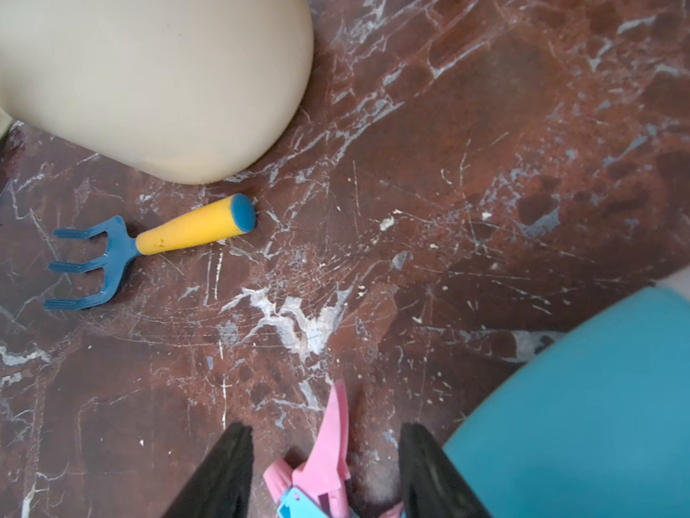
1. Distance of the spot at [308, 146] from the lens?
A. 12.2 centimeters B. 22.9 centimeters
B. 22.9 centimeters
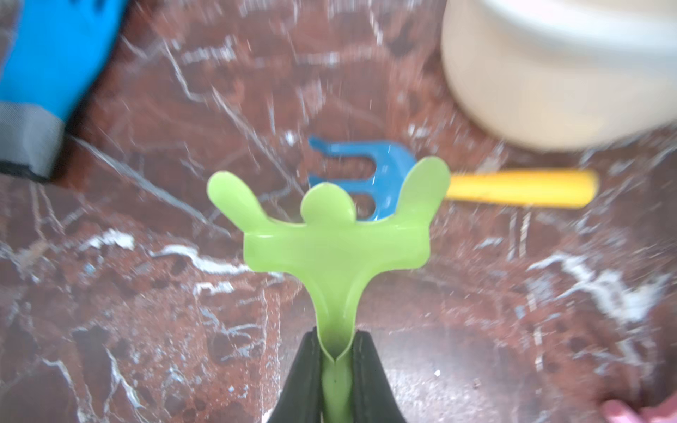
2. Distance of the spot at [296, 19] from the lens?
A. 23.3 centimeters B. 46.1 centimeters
A. 23.3 centimeters
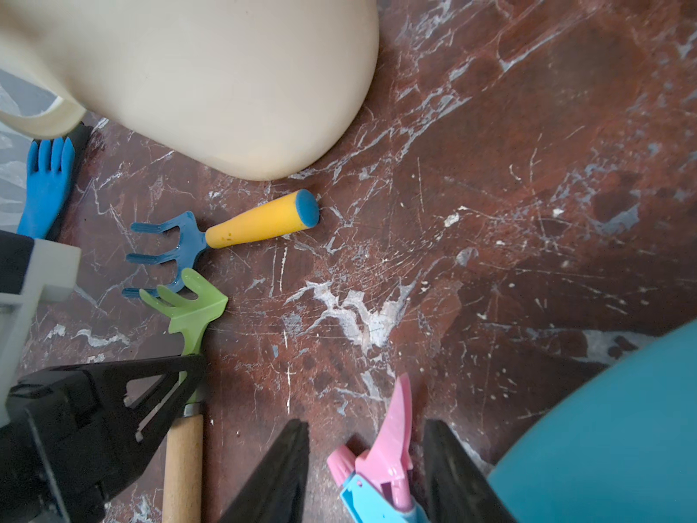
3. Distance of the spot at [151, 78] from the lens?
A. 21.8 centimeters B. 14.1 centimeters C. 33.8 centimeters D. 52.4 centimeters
B. 14.1 centimeters
